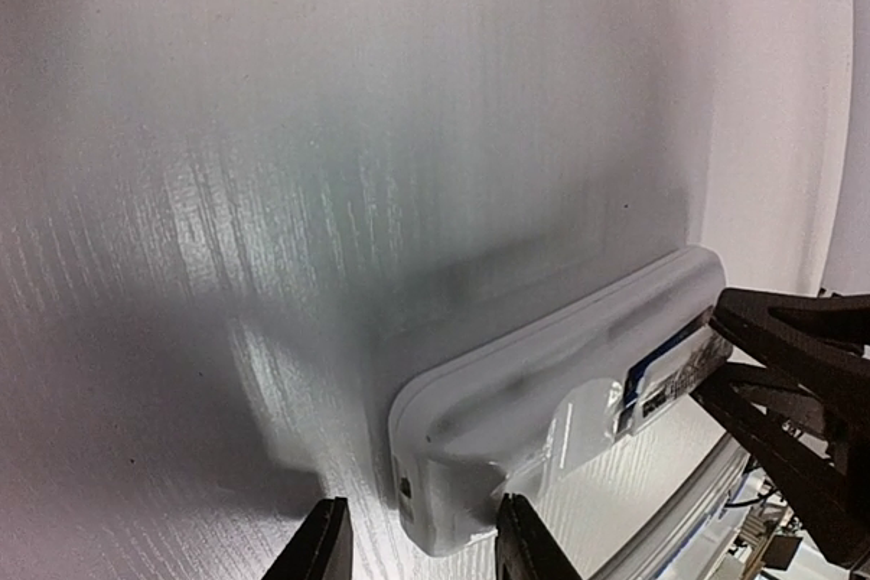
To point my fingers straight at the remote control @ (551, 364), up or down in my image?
up
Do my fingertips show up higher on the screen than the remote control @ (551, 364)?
no
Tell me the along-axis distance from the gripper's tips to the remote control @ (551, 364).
0.021 meters
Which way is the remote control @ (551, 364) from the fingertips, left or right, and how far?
right by 0.028 meters
